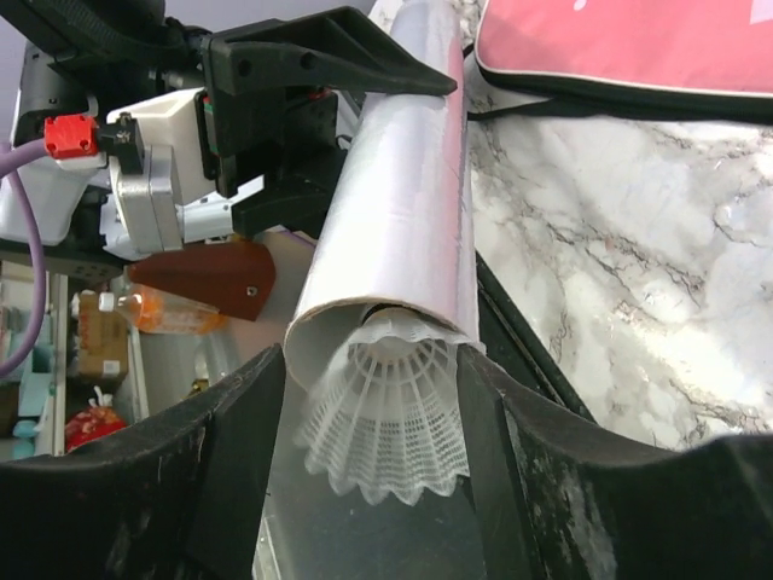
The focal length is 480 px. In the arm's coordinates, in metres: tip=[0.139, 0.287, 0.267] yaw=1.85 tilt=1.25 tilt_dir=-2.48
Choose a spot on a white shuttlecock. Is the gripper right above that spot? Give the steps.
White shuttlecock: at (387, 423)
Going straight down, the gripper lands at: (432, 358)
Error right in the image: about -0.018 m
Error up in the image: about -0.023 m
Image right, in the arm's axes = (cos(yaw), sin(yaw)) = (cos(1.85), sin(1.85)) = (-0.276, 0.961)
Image up, in the arm's axes = (-sin(yaw), cos(yaw)) = (-0.961, -0.276)
Move = error right * image right + error up * image up = -0.018 * (-0.276, 0.961) + (-0.023) * (-0.961, -0.276) = (0.027, -0.011) m
Goal = tip + move = (0.139, 0.287) + (0.027, -0.011) = (0.166, 0.276) m
Length of the move = sqrt(0.027^2 + (-0.011)^2) = 0.029 m
Lined up (within 0.02 m)? 0.029 >= 0.02, so no
